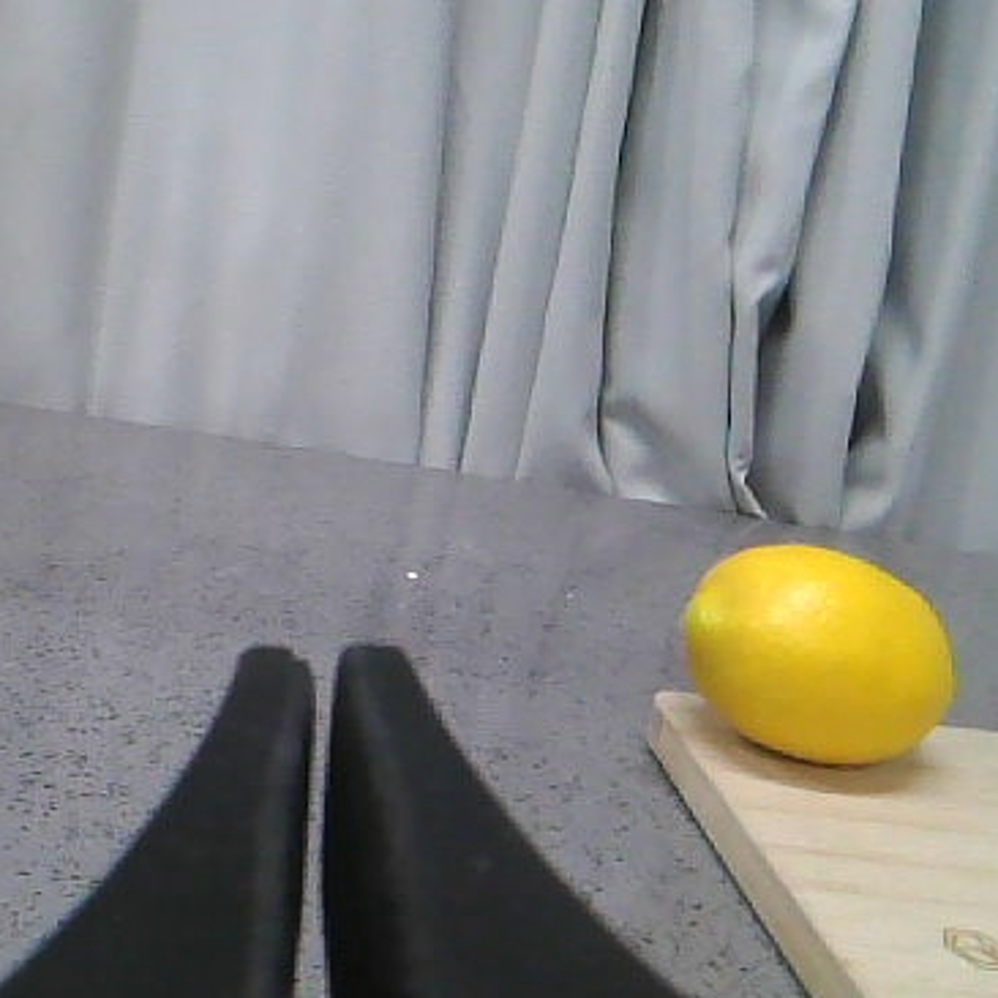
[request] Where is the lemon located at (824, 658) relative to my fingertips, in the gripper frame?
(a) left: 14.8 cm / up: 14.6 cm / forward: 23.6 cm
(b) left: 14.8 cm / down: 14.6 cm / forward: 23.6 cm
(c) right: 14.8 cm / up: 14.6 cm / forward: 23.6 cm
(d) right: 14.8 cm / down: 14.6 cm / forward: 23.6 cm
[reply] d
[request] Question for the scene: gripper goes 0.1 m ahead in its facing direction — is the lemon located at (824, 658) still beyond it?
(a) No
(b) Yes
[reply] b
